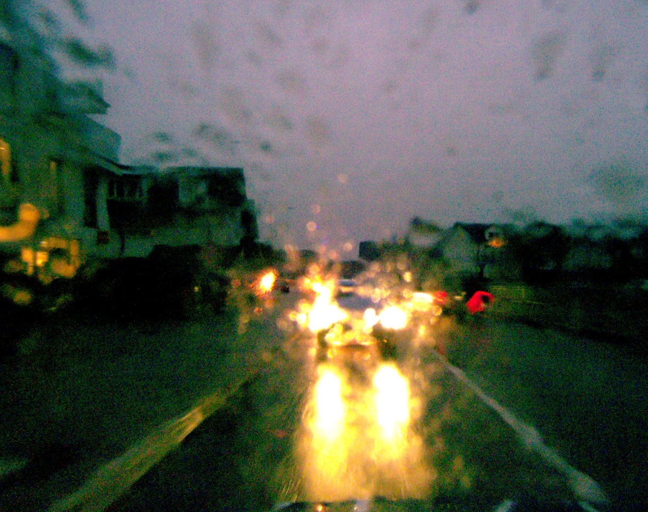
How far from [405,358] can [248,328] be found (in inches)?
278

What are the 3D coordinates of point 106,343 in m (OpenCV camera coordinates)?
(-4.97, 2.06, 10.41)

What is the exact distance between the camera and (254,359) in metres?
9.10

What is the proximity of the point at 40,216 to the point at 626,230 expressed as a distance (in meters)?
28.9

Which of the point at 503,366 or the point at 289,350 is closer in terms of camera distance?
the point at 503,366

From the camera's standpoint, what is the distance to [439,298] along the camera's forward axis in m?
14.4

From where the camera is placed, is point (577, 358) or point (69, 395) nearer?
point (69, 395)

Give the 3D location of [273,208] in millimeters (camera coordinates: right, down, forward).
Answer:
(-4535, -4406, 42061)

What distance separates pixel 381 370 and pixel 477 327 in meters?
6.91

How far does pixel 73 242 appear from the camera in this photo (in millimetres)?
19931

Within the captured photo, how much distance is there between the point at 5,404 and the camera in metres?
5.72

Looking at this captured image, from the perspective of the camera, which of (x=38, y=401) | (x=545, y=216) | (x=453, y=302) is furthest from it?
(x=545, y=216)

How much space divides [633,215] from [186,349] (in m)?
26.5

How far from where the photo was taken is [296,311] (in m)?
22.4

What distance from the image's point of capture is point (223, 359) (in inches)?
361

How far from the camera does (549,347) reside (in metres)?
9.24

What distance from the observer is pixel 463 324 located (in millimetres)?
14315

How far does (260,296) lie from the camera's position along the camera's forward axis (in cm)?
2967

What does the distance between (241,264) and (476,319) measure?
19.3m

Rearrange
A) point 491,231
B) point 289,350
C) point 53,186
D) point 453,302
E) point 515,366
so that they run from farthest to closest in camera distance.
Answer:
1. point 491,231
2. point 53,186
3. point 453,302
4. point 289,350
5. point 515,366

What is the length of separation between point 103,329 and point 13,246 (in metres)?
5.93

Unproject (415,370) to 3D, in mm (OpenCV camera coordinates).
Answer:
(1695, 2090, 7603)

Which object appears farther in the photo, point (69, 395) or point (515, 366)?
point (515, 366)
